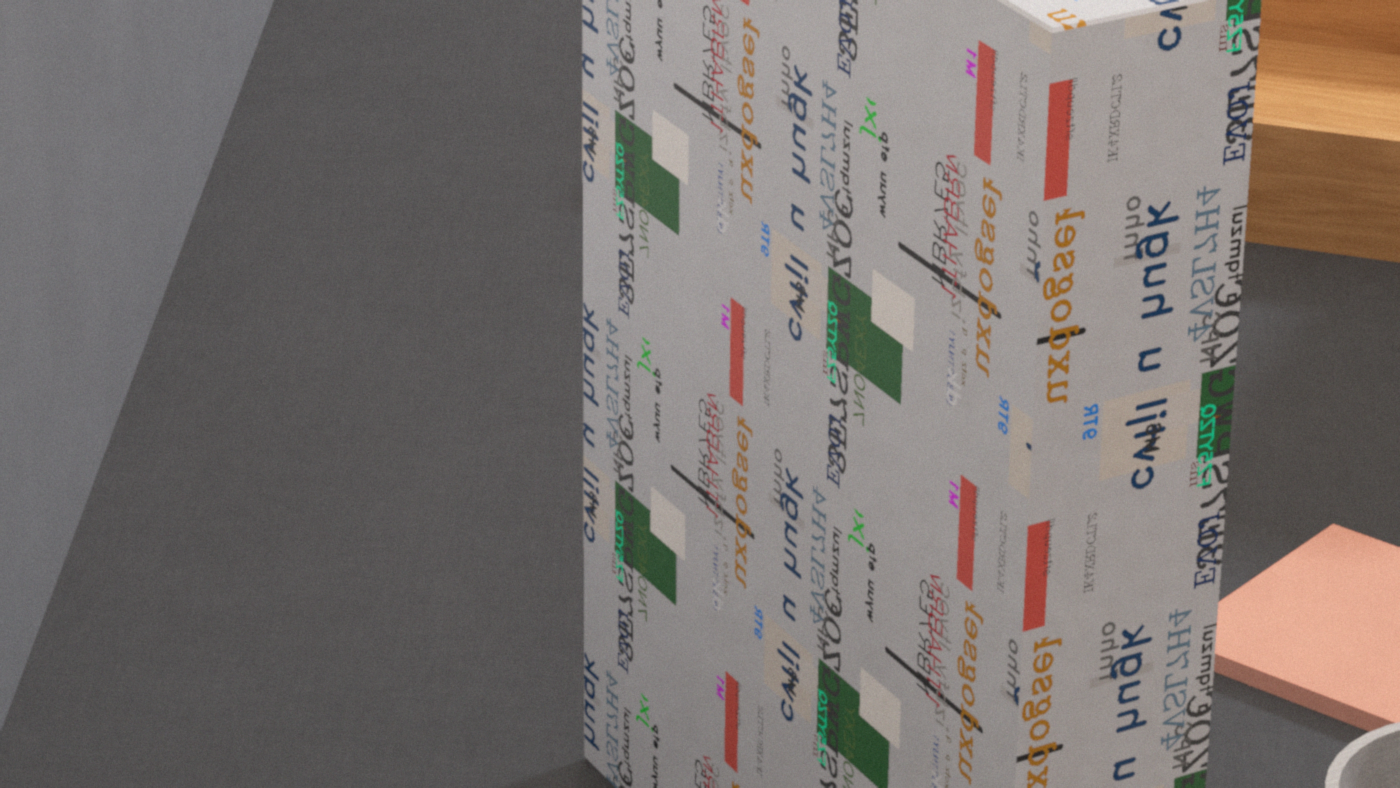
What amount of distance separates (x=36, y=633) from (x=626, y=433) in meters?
0.217

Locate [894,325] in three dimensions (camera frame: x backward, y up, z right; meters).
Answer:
(-0.983, 0.015, 0.043)

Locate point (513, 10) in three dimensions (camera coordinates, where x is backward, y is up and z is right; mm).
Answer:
(-1672, 146, -71)

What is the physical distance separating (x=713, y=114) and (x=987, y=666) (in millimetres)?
153

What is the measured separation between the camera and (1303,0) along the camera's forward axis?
1634 millimetres

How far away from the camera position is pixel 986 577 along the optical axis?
970mm

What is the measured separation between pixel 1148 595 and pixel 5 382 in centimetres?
36.0

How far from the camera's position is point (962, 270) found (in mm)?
951

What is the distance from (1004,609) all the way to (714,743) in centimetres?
16.4

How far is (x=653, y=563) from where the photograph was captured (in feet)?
3.678

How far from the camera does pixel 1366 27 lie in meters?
1.631

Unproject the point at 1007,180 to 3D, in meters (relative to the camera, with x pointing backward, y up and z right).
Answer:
(-0.926, 0.045, 0.065)

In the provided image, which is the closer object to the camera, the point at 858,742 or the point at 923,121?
the point at 923,121

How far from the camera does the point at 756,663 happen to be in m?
1.081

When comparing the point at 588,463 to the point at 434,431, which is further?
the point at 434,431

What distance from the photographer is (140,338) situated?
4.598ft

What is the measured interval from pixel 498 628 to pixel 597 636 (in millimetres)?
93

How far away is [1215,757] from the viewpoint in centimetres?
119.0

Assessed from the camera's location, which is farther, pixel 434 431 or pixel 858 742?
pixel 434 431

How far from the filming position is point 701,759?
3.677 feet

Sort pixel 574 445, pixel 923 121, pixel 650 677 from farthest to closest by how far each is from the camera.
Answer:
pixel 574 445, pixel 650 677, pixel 923 121

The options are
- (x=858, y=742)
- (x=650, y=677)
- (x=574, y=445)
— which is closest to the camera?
(x=858, y=742)

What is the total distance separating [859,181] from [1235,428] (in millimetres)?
408
